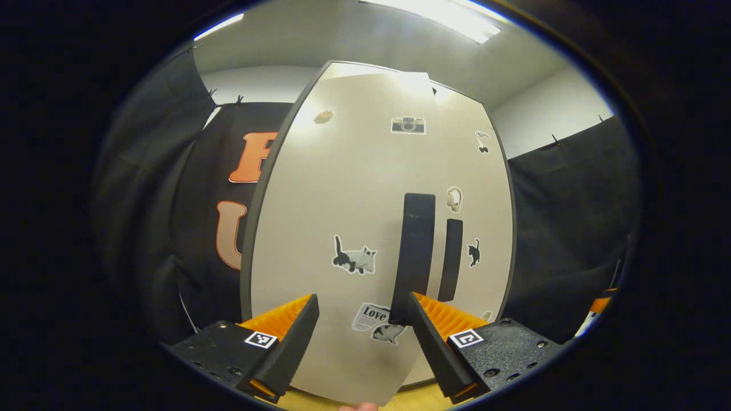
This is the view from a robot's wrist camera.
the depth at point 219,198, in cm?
~60.4 cm
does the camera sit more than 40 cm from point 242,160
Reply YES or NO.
YES
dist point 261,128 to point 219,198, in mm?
~427 mm
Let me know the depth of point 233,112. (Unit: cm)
~69.4 cm
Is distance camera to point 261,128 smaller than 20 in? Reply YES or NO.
NO
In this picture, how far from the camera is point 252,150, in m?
~0.682 m
